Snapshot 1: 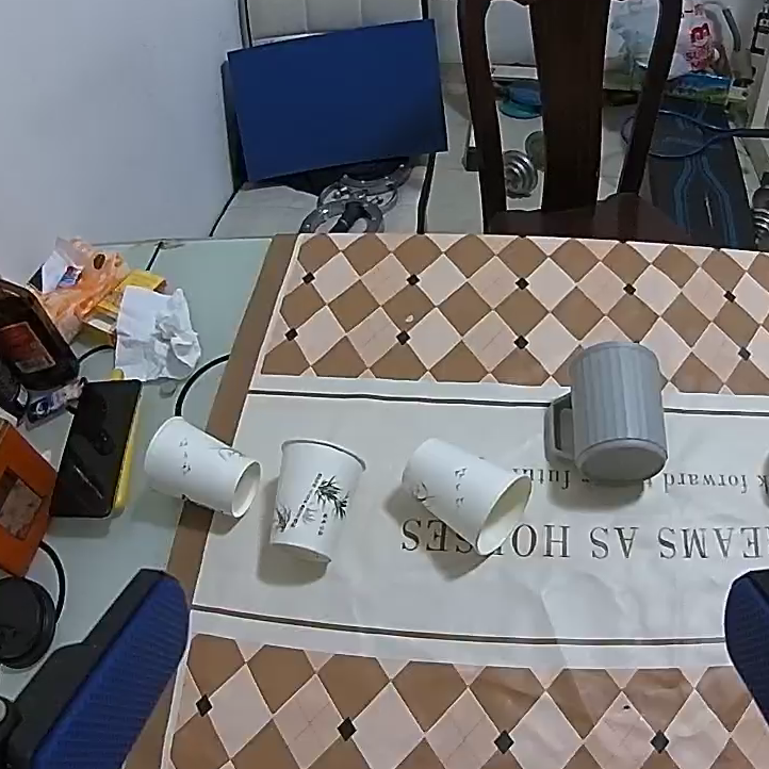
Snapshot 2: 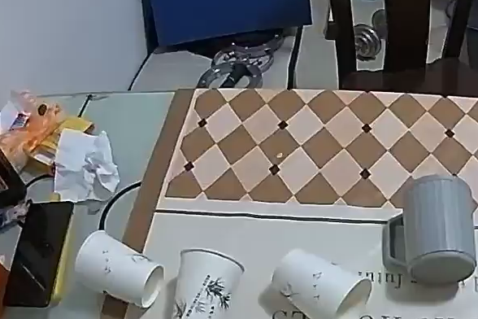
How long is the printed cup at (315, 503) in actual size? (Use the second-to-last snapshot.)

~9.2 centimetres.

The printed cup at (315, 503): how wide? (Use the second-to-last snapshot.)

~5.9 centimetres.

